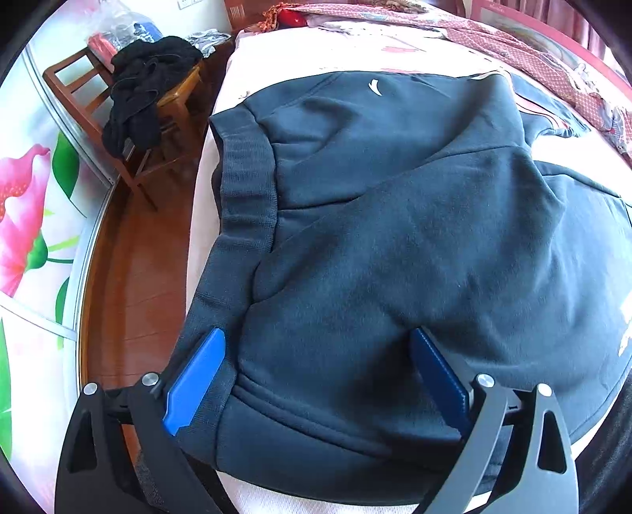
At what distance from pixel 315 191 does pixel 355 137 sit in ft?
0.193

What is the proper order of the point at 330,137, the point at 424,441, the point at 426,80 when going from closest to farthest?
the point at 424,441
the point at 330,137
the point at 426,80

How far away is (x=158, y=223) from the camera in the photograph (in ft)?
2.953

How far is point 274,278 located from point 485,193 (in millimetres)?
134

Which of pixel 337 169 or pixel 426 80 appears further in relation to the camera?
pixel 426 80

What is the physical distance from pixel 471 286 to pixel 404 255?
0.039m

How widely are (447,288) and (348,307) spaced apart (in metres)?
0.049

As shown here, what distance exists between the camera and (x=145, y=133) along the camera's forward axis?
0.532 meters

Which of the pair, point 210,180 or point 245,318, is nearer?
point 245,318

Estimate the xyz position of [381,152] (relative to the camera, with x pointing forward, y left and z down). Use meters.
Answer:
(0.161, -0.048, -0.084)

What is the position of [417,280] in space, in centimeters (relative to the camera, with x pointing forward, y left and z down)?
(10.9, -4.8, 0.7)

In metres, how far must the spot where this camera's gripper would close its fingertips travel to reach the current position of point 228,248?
0.066

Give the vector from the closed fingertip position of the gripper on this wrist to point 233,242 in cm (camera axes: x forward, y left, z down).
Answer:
(0.3, 4.7, -4.8)

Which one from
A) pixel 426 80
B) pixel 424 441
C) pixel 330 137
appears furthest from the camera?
pixel 426 80

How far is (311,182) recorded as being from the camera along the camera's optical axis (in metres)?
0.148

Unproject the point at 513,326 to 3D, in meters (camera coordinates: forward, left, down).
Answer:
(0.095, -0.105, 0.032)

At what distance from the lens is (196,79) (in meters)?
0.653

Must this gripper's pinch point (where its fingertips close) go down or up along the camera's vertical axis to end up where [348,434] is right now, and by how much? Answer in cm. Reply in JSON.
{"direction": "down", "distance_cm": 4.2}

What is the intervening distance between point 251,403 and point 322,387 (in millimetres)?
35

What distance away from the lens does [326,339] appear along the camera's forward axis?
10.8cm

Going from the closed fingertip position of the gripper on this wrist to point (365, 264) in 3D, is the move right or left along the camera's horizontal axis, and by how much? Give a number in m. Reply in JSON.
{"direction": "right", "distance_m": 0.024}

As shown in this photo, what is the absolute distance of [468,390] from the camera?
2.41 inches

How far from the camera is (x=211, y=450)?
3.41 inches

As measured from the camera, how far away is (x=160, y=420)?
4.8cm

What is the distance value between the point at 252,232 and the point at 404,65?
429 mm

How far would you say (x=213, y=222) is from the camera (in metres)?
0.165

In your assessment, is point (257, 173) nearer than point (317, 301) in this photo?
No
